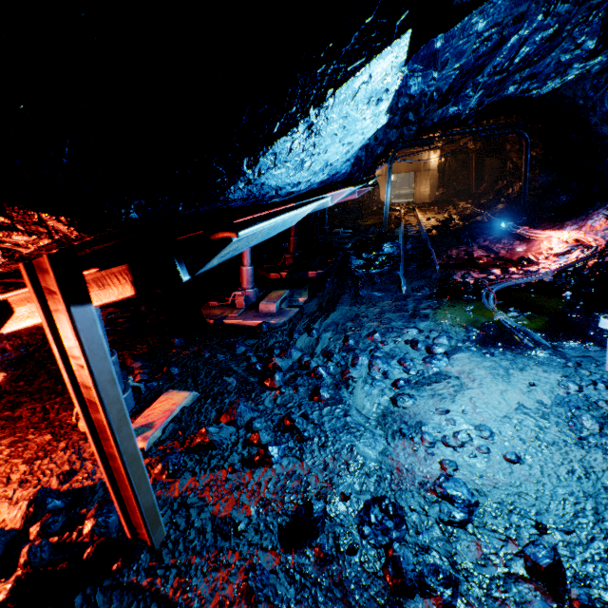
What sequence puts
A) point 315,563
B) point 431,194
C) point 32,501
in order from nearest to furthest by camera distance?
point 315,563, point 32,501, point 431,194

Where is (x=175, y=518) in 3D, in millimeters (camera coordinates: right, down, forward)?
(-950, 1581, 2244)

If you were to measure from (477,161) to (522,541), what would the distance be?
80.5ft

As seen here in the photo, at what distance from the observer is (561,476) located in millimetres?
2354

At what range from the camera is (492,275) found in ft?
22.9

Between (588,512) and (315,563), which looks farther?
(588,512)

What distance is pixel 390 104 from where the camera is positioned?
16.8 ft

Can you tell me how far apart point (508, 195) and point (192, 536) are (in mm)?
16832

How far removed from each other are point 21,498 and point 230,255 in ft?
9.12

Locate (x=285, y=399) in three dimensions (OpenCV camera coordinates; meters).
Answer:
(-0.21, 1.10, 3.49)

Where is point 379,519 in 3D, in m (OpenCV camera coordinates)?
(0.54, 1.55, 2.18)

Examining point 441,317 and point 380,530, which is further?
point 441,317

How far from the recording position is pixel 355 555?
1.99 metres

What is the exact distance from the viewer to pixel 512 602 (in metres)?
1.72

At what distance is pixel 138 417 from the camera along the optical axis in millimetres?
3264

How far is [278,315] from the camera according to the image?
558 centimetres

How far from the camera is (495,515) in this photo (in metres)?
2.15

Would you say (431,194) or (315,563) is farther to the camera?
(431,194)

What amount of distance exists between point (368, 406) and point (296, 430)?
2.97 feet

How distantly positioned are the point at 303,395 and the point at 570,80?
9.66 m

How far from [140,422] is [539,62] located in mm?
7039

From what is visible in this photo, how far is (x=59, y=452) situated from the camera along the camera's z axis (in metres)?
2.89

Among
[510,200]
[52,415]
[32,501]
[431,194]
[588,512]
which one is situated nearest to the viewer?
[588,512]
